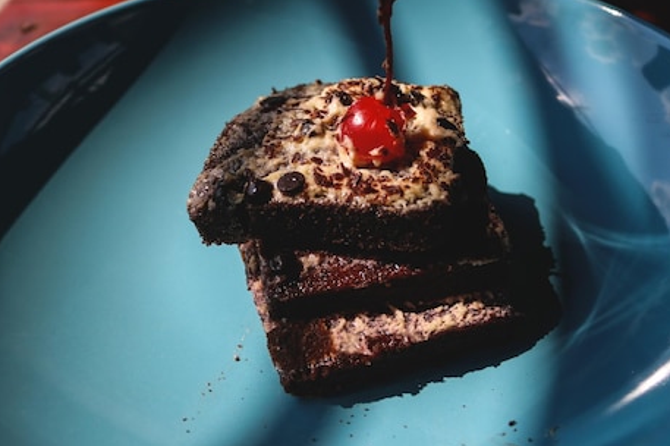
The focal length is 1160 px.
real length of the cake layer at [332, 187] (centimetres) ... 8.9
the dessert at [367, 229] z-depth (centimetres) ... 35.9
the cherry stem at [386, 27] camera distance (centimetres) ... 35.5
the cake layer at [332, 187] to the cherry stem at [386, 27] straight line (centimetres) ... 5.1
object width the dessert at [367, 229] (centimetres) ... 9.1
